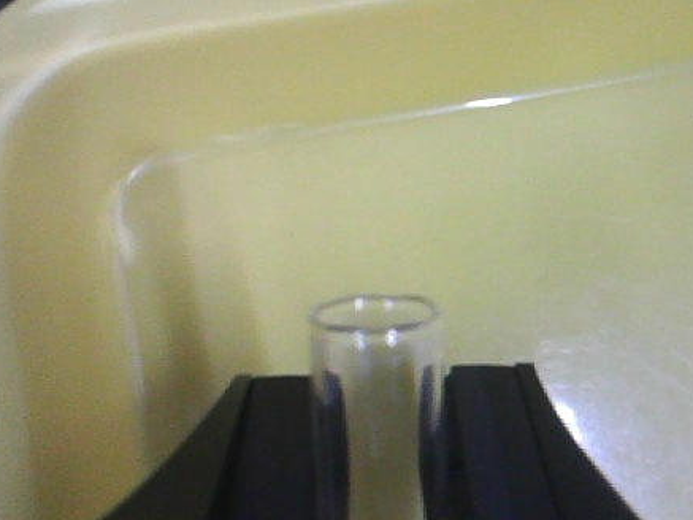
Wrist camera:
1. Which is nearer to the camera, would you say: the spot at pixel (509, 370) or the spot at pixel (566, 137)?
the spot at pixel (509, 370)
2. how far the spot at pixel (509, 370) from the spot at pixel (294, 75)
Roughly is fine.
78 millimeters
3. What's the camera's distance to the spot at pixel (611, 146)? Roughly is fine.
171 millimeters
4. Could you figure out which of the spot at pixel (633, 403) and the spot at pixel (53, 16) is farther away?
the spot at pixel (633, 403)
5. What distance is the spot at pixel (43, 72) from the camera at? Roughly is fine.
135 millimeters
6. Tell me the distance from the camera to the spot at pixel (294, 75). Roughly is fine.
152 millimeters
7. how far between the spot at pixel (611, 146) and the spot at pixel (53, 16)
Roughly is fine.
116 millimeters
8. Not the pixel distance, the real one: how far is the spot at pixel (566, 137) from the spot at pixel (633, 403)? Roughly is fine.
59 millimeters
